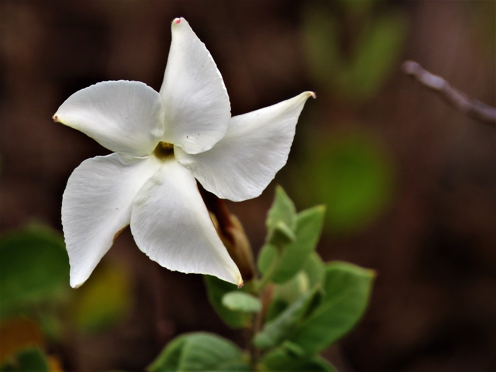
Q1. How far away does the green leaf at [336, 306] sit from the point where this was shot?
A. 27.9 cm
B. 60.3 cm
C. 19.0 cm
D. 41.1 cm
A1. C.

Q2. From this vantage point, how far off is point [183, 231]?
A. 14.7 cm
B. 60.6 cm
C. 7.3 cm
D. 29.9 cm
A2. A.

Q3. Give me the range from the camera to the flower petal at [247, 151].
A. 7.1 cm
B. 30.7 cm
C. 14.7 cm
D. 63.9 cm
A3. C.

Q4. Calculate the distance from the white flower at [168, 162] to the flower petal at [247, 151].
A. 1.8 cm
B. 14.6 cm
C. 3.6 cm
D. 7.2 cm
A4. A.

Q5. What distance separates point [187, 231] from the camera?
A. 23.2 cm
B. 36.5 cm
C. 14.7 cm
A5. C.

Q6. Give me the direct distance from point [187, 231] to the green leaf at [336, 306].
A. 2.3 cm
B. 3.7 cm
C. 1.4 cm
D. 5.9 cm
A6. D.

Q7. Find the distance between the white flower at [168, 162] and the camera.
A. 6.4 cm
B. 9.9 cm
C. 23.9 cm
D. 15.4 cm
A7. D.

